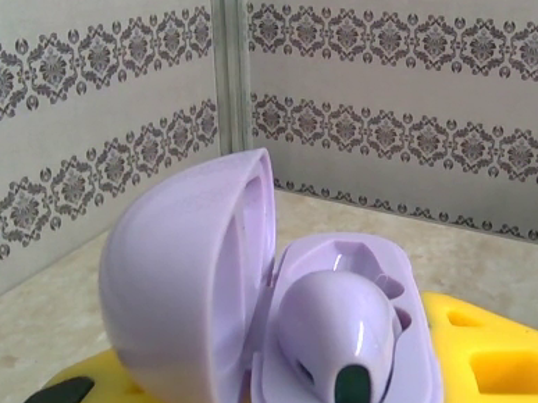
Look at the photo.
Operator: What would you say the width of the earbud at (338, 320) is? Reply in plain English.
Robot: Maybe 14 mm.
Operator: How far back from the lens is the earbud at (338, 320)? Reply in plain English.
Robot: The camera is 58 mm from the earbud at (338, 320).
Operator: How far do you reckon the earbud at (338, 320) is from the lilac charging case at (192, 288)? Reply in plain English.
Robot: Around 16 mm.
